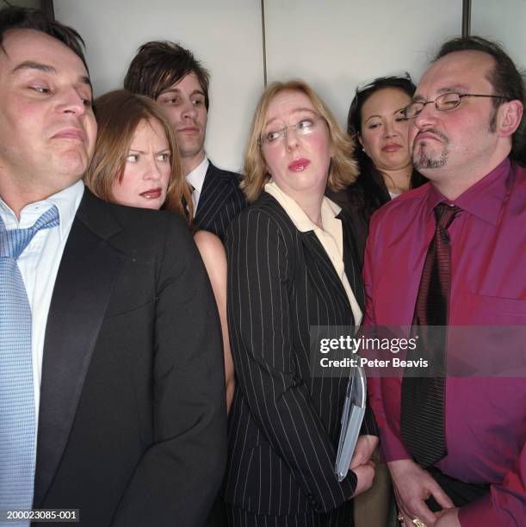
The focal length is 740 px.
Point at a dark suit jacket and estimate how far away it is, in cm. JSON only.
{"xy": [281, 365], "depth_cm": 123.0}
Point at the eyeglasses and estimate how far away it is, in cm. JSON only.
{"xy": [443, 102], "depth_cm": 136.6}
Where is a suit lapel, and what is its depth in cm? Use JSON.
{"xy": [73, 329], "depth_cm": 104.5}
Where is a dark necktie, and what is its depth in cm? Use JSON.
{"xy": [434, 350], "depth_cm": 127.5}
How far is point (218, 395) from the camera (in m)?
1.100
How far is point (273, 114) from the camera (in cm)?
146.7
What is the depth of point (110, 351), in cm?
107.1
